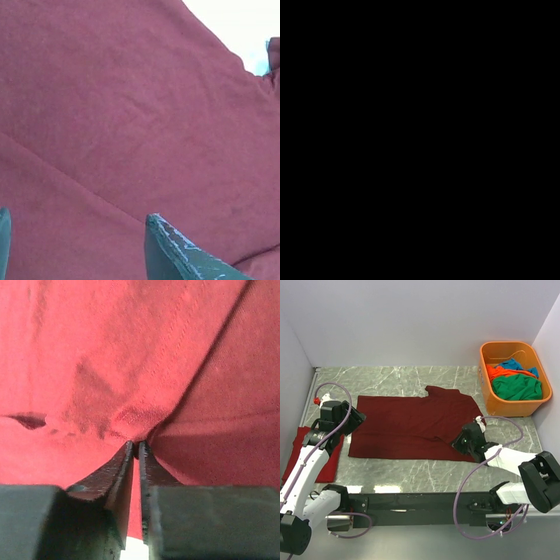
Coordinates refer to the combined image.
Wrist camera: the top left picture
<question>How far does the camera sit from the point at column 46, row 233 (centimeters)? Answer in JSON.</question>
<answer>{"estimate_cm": 32.0}</answer>
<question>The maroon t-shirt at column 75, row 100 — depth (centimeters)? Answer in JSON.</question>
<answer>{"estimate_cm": 33.4}</answer>
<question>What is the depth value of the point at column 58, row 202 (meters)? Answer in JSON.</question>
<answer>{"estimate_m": 0.326}</answer>
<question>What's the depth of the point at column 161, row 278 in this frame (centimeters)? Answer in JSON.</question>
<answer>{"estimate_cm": 11.4}</answer>
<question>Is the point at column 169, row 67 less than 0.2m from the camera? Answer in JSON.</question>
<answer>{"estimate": false}</answer>
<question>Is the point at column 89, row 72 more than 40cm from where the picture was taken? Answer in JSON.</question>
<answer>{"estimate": false}</answer>
